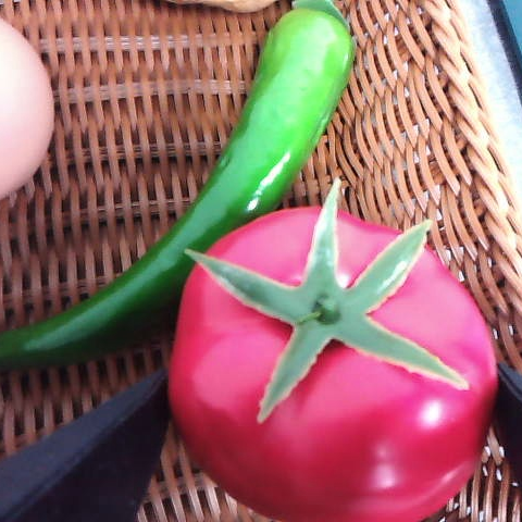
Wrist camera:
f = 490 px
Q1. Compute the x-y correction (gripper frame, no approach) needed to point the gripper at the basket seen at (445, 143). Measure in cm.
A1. right: 3.4 centimetres, up: 5.2 centimetres

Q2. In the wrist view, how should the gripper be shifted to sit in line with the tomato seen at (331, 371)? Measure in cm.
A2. left: 0.1 centimetres, up: 1.6 centimetres

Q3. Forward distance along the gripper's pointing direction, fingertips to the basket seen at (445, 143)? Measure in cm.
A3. 5.2 centimetres

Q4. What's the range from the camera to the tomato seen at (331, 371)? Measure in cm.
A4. 9.7 centimetres

